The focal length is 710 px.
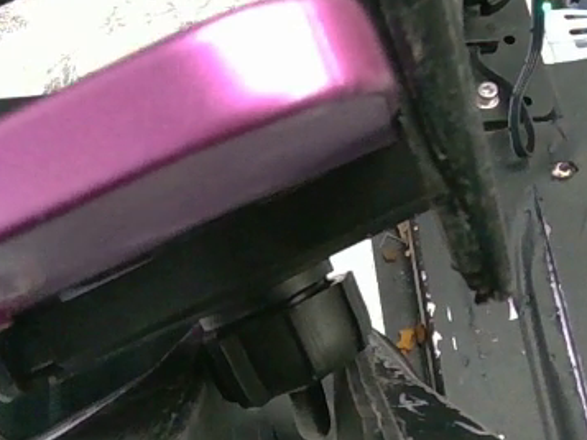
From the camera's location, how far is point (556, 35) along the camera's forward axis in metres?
0.386

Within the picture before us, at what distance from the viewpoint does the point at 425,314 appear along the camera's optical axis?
1.058 ft

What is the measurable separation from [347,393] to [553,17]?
34.1 centimetres

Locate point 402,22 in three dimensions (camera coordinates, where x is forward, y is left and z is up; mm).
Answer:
(64, -10, 18)

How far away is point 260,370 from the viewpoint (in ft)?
0.348

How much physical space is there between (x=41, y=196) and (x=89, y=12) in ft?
1.328

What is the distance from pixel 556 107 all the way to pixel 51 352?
31.7 centimetres

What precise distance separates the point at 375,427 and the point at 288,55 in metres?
0.057

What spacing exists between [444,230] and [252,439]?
238 millimetres

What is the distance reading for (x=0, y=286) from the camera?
64mm

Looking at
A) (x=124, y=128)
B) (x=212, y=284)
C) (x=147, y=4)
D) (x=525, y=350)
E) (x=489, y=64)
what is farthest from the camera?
(x=147, y=4)

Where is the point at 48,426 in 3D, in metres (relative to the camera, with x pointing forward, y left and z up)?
(0.299, 0.105, -0.088)

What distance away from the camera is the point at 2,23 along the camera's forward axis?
0.419 meters

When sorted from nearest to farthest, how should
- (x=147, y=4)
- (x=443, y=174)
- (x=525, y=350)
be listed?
(x=443, y=174)
(x=525, y=350)
(x=147, y=4)

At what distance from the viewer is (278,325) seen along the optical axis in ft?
0.341

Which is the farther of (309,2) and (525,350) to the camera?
(525,350)

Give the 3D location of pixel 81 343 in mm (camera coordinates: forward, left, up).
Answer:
(105, 32, -19)

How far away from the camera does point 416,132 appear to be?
68 millimetres

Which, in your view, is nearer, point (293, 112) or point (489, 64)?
point (293, 112)

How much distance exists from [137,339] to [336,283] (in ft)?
0.101

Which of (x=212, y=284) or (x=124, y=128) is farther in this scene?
(x=212, y=284)

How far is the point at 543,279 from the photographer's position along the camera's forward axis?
0.323m

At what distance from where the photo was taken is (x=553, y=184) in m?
0.343
